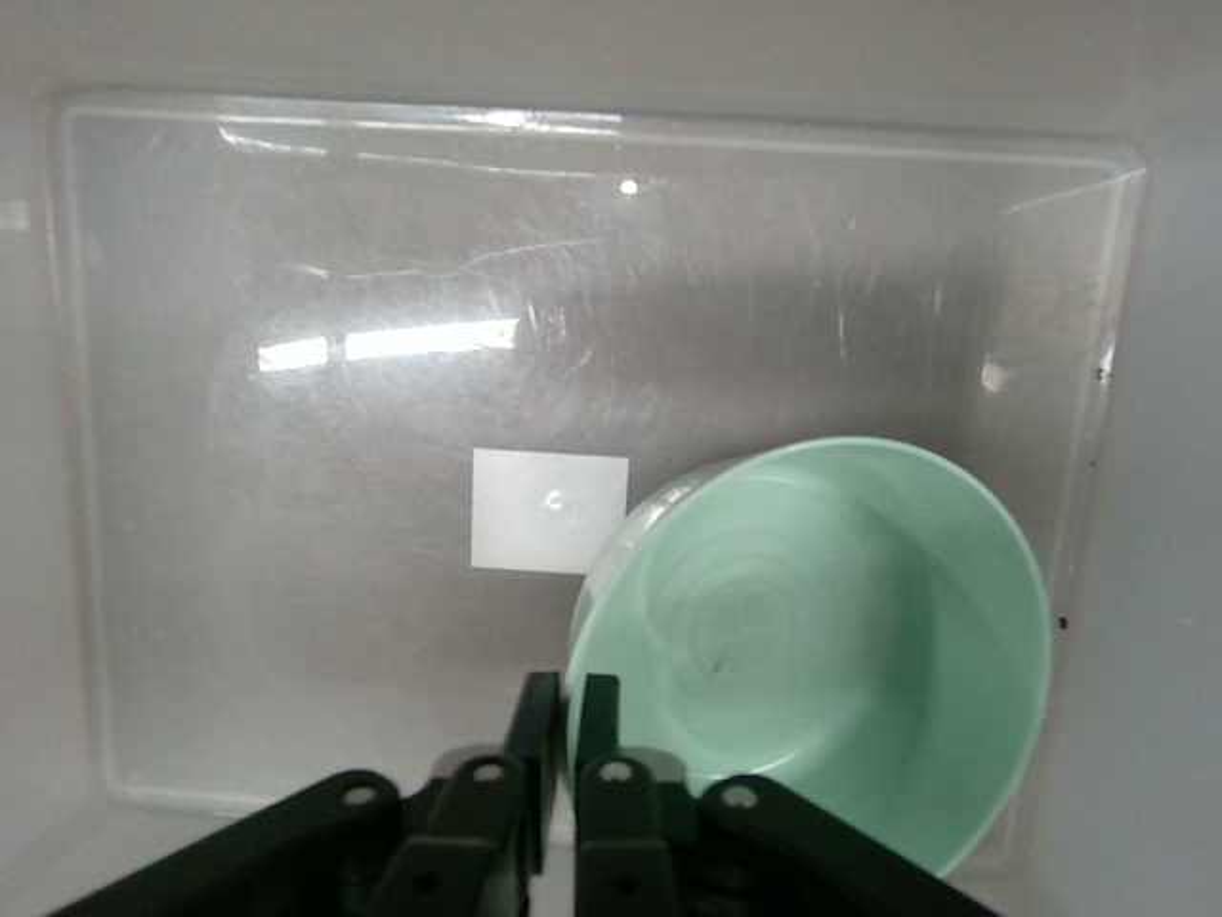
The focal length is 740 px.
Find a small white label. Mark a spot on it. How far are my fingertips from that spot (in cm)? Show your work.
Where the fingertips would meet: at (570, 746), depth ≈ 16.4 cm
Small white label: at (545, 507), depth ≈ 21.6 cm
Ahead = object depth - fingertip depth = 21.6 - 16.4 = 5.2 cm
Right of the fingertips ≈ -1.1 cm
Down from the fingertips ≈ -5.0 cm
Straight-line distance = √(ahead² + right² + down²) = √(5.2² + (-1.1)² + (-5.0)²) = 7.3 cm
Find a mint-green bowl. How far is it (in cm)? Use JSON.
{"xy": [816, 616], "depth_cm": 21.2}
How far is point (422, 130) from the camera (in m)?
0.20
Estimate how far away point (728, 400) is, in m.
0.21
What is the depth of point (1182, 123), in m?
0.18
